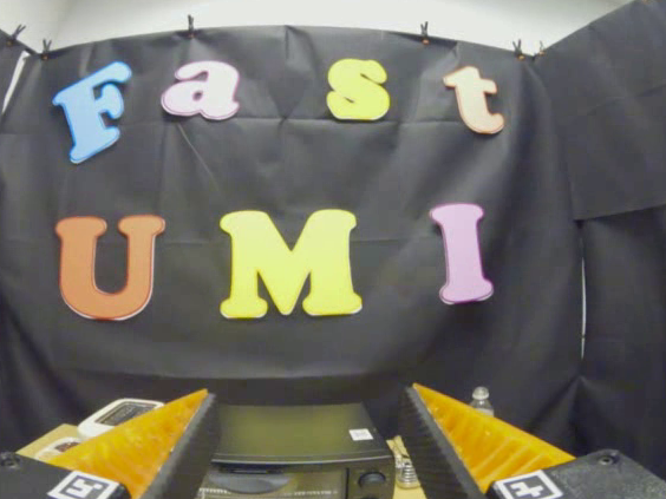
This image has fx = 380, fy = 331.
### Out of the black toaster oven located at (x=295, y=466) and the small bottle located at (x=481, y=398), which one is the farther away? Answer in a sentence.
Comparing how far the black toaster oven located at (x=295, y=466) and the small bottle located at (x=481, y=398) are from the camera, the farther is the small bottle.

### depth from camera for the point at (x=6, y=256)
Answer in a sentence.
By my estimate, the point at (x=6, y=256) is 716 millimeters from the camera.

### Camera distance of the point at (x=204, y=212)? Answer in a sentence.
In camera coordinates, the point at (x=204, y=212) has a depth of 902 millimeters.

### I want to know how far the point at (x=292, y=162) is from the camera. Answer in a sentence.
Looking through the camera, the point at (x=292, y=162) is about 959 millimeters away.

### How far off is the point at (x=491, y=103) from whoever took this picture? Answer in a sentence.
Relative to the camera, the point at (x=491, y=103) sits at a depth of 1064 millimeters.

